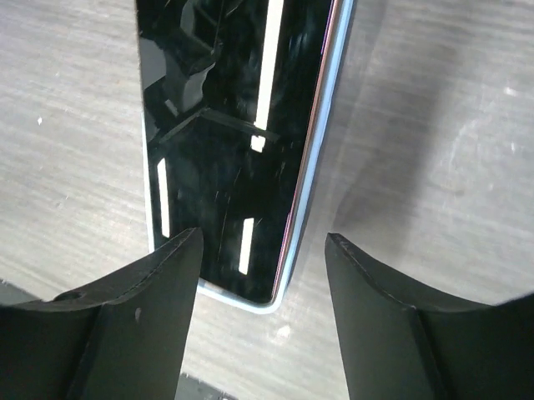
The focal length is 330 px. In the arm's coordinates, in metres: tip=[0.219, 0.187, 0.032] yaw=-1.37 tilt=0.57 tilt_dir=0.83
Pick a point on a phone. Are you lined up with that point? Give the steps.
Phone: at (239, 72)
Going straight down, the gripper lands at: (262, 238)
Offset right in the image ≈ -0.008 m
Offset up in the image ≈ 0.071 m
Image right, in the arm's axes = (cos(yaw), sin(yaw)) = (cos(-1.37), sin(-1.37)) = (0.199, -0.980)
Image up, in the arm's axes = (-sin(yaw), cos(yaw)) = (0.980, 0.199)
Move = offset right * image right + offset up * image up = -0.008 * (0.199, -0.980) + 0.071 * (0.980, 0.199) = (0.068, 0.022) m
Goal = tip + move = (0.219, 0.187) + (0.068, 0.022) = (0.287, 0.209) m
Length of the move = sqrt(0.068^2 + 0.022^2) = 0.071 m
Lined up (within 0.02 m)? 0.071 >= 0.02, so no
